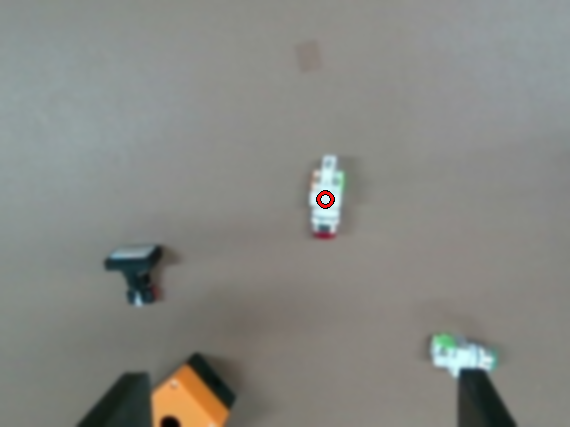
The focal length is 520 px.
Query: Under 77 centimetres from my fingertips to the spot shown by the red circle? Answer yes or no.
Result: Yes.
